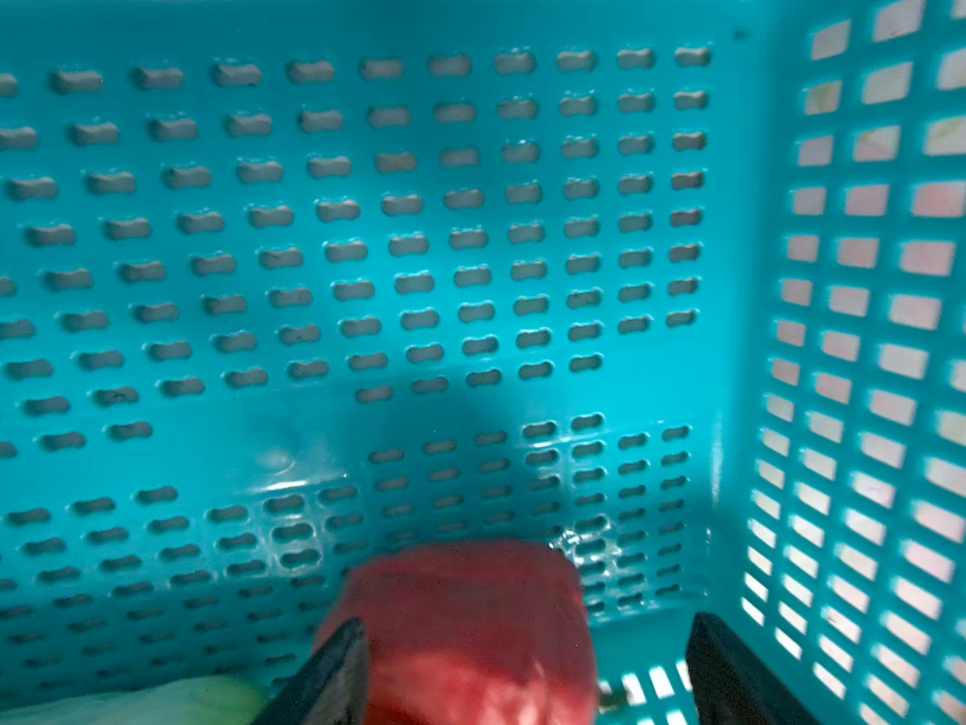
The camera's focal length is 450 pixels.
Measured only along the gripper's pointing direction, how far away from the fingertips is the pale green vegetable? Answer in millimeters.
11 millimeters
Work out how far the gripper fingertips are from the teal basket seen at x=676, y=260.
A) 207 millimeters
B) 100 millimeters
B
What two moves in the plane at right angles to the fingers would put the TCP in line with the pale green vegetable?
A) right by 86 millimeters / down by 43 millimeters
B) left by 86 millimeters / up by 43 millimeters
C) right by 86 millimeters / up by 43 millimeters
D) left by 86 millimeters / down by 43 millimeters
D
